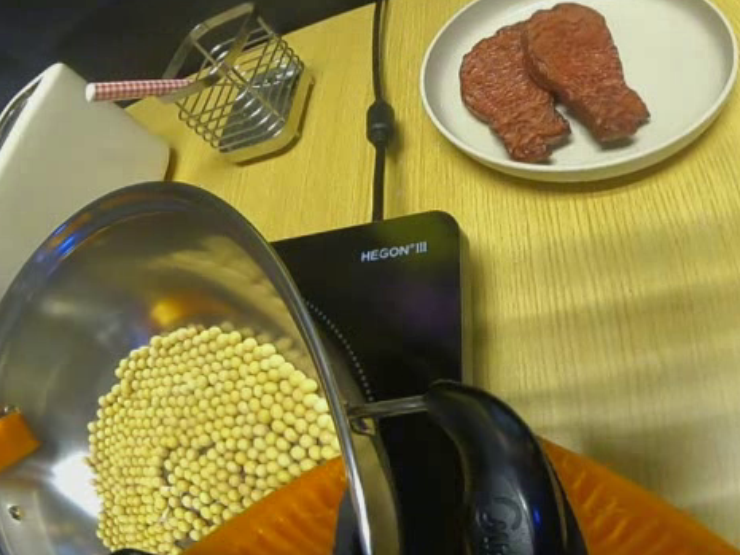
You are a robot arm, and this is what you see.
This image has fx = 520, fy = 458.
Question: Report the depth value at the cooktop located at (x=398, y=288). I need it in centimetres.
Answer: Roughly 21.7 cm.

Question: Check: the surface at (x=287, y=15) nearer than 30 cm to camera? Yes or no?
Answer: no

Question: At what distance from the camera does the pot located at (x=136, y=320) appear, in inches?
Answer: Its depth is about 10.0 in.

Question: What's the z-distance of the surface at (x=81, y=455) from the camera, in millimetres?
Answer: 251 mm or so.

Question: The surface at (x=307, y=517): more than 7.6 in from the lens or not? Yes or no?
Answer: no

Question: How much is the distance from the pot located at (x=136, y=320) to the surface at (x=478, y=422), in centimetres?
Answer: Around 20.9 cm.

